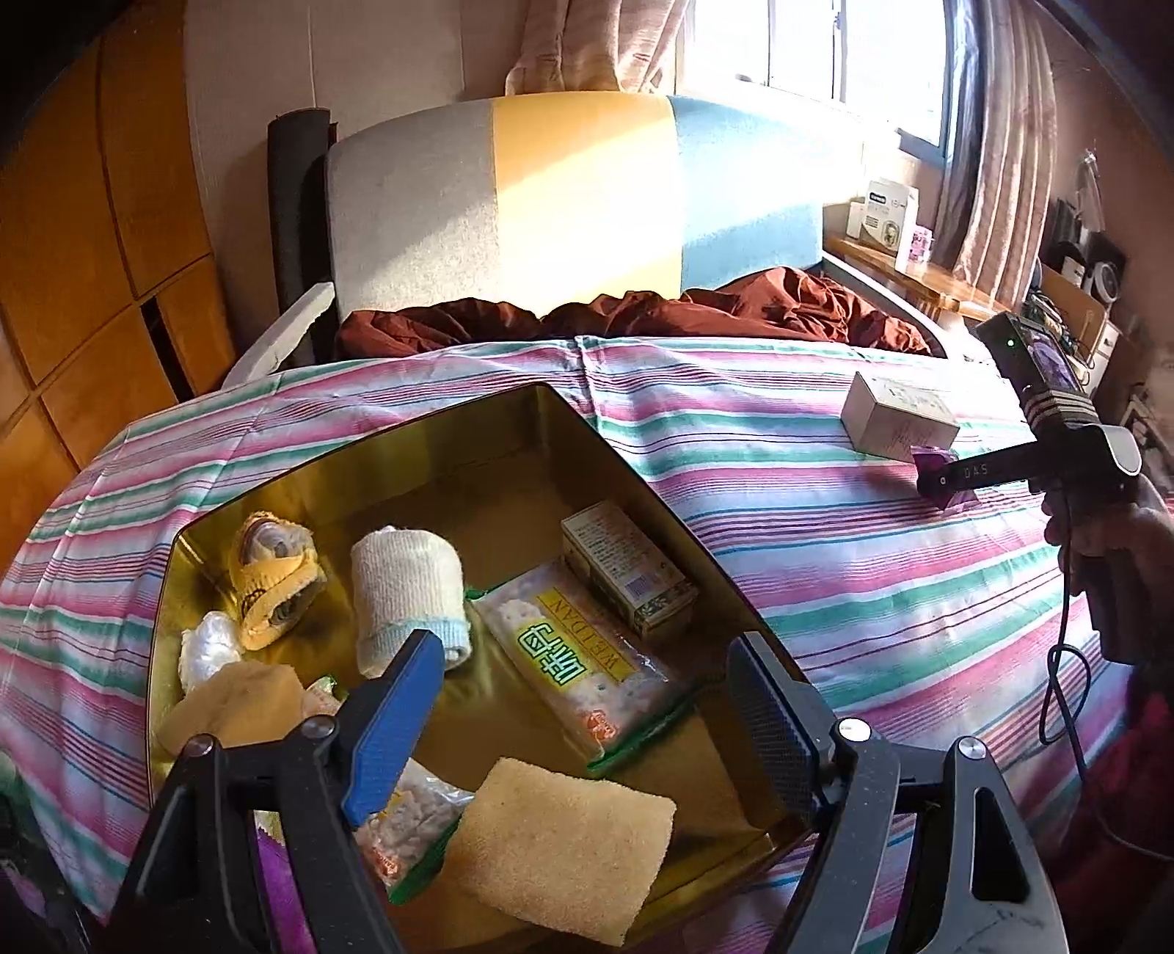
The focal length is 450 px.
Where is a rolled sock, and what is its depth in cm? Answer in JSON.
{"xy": [408, 579], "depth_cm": 19.0}
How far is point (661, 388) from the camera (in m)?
0.365
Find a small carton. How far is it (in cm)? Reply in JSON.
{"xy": [628, 573], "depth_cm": 20.0}
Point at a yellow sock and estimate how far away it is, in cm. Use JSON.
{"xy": [274, 579], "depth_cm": 20.0}
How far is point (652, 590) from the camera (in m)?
0.193
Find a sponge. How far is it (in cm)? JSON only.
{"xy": [565, 843], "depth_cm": 11.2}
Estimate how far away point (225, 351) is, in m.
0.923
